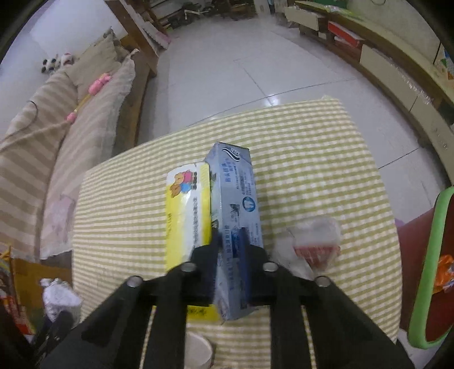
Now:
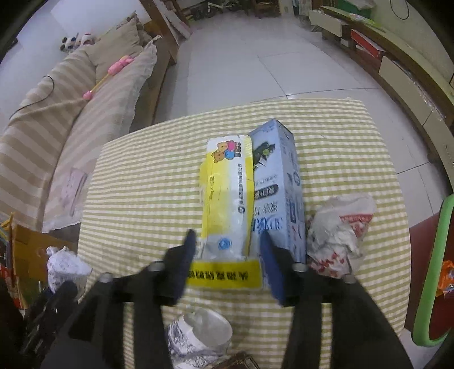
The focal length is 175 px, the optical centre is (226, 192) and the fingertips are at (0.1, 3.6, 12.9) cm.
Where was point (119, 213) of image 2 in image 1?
[103, 242]
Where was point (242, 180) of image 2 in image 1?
[197, 214]
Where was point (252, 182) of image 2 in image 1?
[209, 214]
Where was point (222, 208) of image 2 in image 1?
[179, 246]
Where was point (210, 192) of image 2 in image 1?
[167, 231]
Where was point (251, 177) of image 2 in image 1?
[207, 208]
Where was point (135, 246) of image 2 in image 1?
[120, 274]
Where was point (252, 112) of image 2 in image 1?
[218, 129]
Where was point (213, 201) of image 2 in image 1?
[171, 240]
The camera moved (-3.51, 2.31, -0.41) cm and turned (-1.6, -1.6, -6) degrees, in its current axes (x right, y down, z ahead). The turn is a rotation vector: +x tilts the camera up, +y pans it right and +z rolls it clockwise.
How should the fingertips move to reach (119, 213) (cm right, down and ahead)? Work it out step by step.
Same point in image 1: (103, 242)
Lens distortion: too large to triangulate
Depth by eye: about 25.0 cm
Right of the camera: about -17.8 cm
Down from the camera: about 3.6 cm
From the fingertips = (right, down, depth) - fingertips = (-17.8, 3.6, 25.0) - (0.1, 3.6, 12.9) = (-17.9, 0.0, 12.1) cm
Between the fingers? no
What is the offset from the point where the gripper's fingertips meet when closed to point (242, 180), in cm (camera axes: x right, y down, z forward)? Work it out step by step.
Same point in image 1: (197, 214)
Lens distortion: small
With the camera's turn undone = (197, 214) rotated by (1.6, 1.6, 6) degrees = (200, 206)
Disparity in x = 200 - 242 = -42 px
Pixels from centre = 200 - 226 = -26 px
Depth = (focal length * move right - pixels from centre * move ahead) / disparity = (175 * (-3.51) - (-26) * (-0.41)) / (-42) = (-614.25 - 10.66) / (-42) = -624.91 / (-42) = 14.9 cm
Right of the camera = (x - centre x) * depth / focal length = (242 - 226) * 14.9 / 175 = 1.4 cm
Down from the camera = (y - centre y) * depth / focal length = (180 - 192) * 14.9 / 175 = -1.0 cm
From the fingertips = (right, down, depth) - fingertips = (1.4, -1.0, 14.9) - (0.1, 3.6, 12.9) = (1.3, -4.6, 2.0) cm
Between the fingers? no
